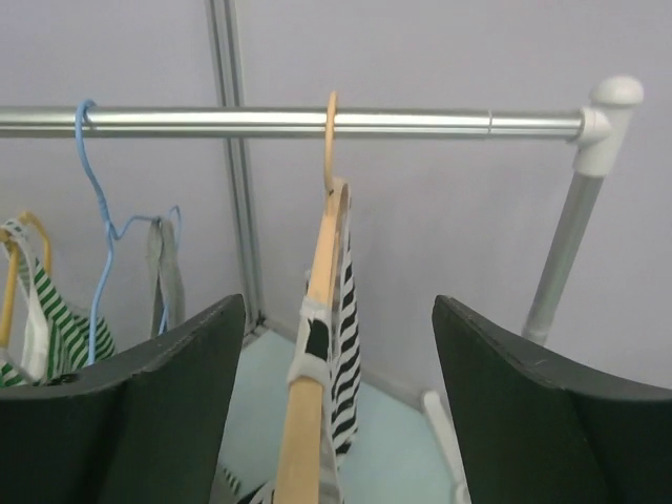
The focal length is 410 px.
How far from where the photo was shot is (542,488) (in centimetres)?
7.4

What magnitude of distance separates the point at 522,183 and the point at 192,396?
1.517ft

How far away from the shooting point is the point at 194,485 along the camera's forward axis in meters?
0.10

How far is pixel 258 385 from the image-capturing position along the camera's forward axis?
759 mm

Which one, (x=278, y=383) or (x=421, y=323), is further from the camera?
(x=278, y=383)

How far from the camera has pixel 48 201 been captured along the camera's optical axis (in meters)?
0.50

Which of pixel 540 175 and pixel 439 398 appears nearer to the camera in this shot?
pixel 540 175

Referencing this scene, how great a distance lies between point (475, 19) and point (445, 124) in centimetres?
23.4

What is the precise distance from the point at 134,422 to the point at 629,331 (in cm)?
55.9

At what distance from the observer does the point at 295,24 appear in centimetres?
55.1

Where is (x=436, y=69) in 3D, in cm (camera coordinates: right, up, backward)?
(11.0, 21.3, -47.2)

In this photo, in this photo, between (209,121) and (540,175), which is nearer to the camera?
(209,121)

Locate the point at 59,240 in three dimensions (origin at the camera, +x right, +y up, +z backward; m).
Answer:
(-0.366, 0.018, -0.529)

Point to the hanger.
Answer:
[320,263]

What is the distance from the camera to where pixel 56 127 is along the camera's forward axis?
0.855 feet

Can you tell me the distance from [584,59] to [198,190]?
0.57m

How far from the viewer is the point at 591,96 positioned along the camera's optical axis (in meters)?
0.27

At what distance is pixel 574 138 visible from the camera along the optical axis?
27.6 centimetres
